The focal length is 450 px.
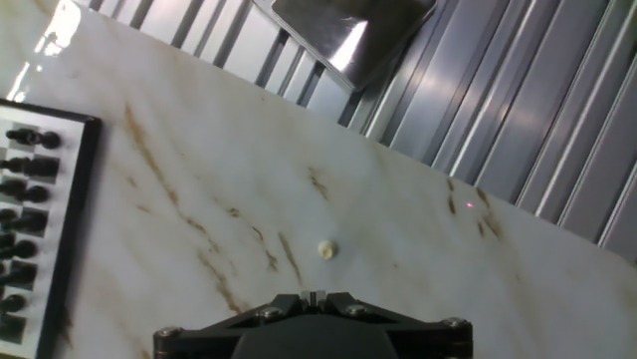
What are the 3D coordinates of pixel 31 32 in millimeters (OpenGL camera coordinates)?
(-252, 124, -391)

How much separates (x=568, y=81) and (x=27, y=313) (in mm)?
496

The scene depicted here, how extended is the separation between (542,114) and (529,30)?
73mm

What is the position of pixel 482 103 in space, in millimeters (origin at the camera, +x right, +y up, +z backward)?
(139, 62, -390)

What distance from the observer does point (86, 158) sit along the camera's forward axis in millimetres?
381

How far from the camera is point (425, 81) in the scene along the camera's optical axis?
1.281 feet

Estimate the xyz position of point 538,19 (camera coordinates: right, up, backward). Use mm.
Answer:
(188, 134, -391)

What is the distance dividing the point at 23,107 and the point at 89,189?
0.280 ft

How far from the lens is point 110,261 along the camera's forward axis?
38.8 cm

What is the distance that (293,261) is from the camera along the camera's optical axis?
38.6cm

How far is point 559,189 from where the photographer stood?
38.8 centimetres

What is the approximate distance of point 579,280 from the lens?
383 millimetres

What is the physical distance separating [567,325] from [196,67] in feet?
1.266

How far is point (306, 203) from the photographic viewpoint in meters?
0.387

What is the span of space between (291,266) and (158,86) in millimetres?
193

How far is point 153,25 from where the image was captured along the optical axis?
393 millimetres

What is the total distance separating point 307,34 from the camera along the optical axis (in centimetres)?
37.8

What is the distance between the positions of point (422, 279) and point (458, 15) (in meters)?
0.230
